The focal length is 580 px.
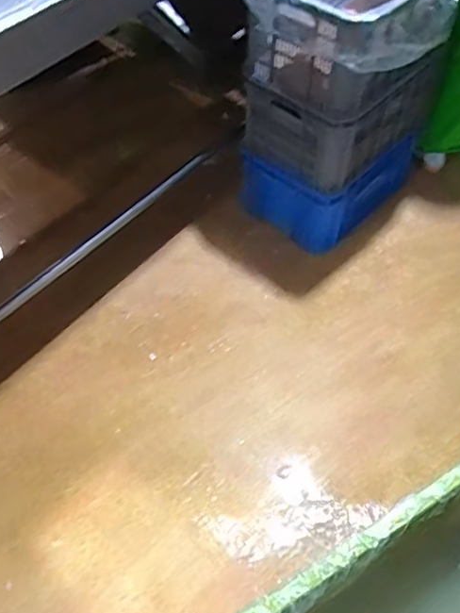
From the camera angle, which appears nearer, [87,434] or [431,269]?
[87,434]

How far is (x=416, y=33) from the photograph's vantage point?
137.9cm

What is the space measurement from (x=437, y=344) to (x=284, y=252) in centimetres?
52.5

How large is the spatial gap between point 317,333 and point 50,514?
826mm

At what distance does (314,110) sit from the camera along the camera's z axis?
4.780 feet

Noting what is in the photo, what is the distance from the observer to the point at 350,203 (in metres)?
1.739

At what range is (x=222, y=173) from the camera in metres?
1.960

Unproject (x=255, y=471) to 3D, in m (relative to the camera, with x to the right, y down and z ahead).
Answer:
(0.061, 0.392, 1.421)

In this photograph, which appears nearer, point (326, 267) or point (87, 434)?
point (87, 434)

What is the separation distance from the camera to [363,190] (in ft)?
5.804

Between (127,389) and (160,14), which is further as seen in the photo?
(160,14)

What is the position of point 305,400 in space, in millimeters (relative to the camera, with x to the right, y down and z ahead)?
(195, 240, 1525)

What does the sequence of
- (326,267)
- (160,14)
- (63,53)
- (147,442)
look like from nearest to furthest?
(63,53), (147,442), (326,267), (160,14)

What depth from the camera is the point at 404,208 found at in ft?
6.196

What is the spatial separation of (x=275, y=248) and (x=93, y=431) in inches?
30.85

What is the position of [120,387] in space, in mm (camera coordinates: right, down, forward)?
(-291, 212, 1547)

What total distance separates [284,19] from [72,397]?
3.506 feet

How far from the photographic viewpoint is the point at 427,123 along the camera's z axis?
1846 millimetres

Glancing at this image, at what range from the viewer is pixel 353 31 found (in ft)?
4.084

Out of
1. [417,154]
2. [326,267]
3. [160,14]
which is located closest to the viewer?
[326,267]

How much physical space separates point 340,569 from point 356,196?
1.324m

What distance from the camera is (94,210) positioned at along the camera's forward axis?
1.922 metres

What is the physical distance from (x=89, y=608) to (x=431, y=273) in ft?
4.135
